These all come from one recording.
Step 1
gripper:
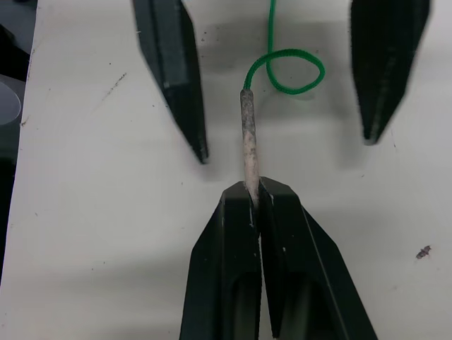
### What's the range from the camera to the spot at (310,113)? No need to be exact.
0.12 m.

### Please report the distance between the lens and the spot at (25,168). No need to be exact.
0.12 m.

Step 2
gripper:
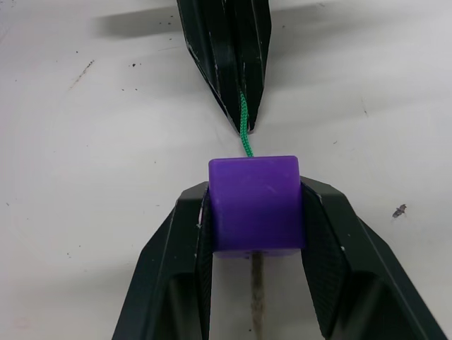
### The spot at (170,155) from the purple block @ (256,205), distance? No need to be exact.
0.05 m.

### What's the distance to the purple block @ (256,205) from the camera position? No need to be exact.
0.08 m.

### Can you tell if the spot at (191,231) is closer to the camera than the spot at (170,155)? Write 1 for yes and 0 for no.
1

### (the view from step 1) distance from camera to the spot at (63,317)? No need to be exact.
0.10 m.

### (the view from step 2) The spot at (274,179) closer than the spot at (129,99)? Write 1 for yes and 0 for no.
1

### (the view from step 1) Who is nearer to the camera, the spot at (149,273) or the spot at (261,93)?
The spot at (149,273).

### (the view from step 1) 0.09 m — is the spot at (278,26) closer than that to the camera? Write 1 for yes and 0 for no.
0

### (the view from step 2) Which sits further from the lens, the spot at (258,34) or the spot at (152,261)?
The spot at (258,34).

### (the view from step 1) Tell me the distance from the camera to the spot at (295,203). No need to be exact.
0.08 m.

